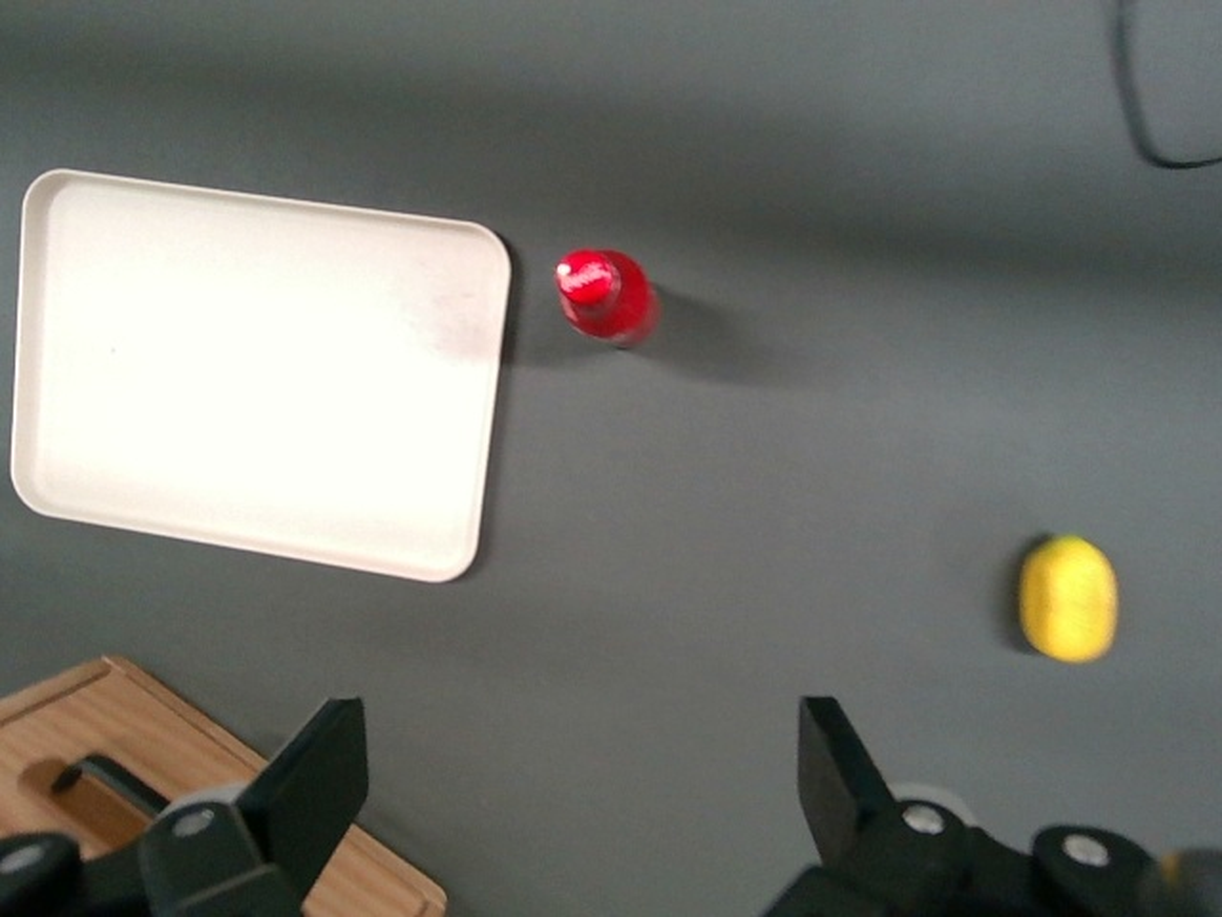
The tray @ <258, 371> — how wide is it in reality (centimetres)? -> about 26.4cm
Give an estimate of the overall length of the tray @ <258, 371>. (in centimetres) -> about 37.4cm
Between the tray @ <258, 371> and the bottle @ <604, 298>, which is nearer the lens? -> the bottle
